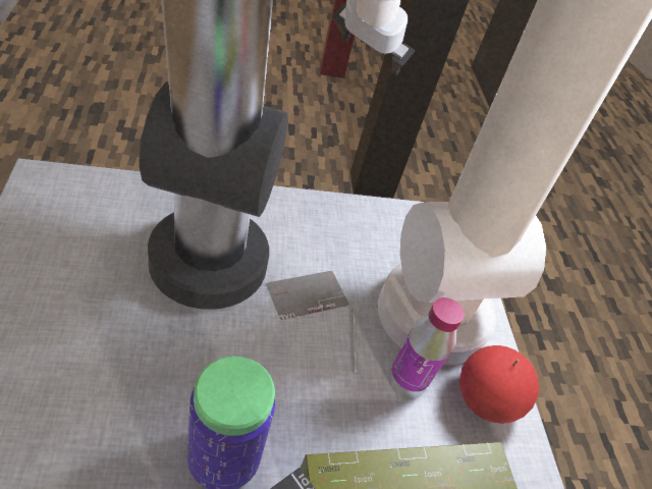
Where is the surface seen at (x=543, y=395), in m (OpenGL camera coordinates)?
(0.615, -0.428, -1.618)

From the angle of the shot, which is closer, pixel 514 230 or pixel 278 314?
pixel 514 230

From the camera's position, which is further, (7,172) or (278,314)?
(7,172)

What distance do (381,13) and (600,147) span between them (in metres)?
2.24

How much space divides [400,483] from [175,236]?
0.33 metres

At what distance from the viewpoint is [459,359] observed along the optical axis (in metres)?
0.63

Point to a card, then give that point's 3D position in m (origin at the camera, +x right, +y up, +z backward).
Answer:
(307, 294), at (-0.022, -0.059, -0.668)

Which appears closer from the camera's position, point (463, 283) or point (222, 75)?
point (222, 75)

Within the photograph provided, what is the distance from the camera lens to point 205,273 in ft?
2.02

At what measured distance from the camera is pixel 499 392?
0.56 metres

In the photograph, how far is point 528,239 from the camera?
0.56 meters

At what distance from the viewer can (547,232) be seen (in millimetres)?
2117

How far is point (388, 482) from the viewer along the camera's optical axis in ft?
1.63

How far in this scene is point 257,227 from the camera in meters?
0.68

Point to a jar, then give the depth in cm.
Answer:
[229, 422], 41.5 cm

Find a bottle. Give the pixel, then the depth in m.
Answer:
[426,348], 0.539 m

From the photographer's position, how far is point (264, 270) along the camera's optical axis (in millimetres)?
644

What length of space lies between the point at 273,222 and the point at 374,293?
161mm

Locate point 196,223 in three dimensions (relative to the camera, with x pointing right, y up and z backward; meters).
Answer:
(-0.129, 0.021, -0.570)

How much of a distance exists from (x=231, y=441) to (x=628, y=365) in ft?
5.51
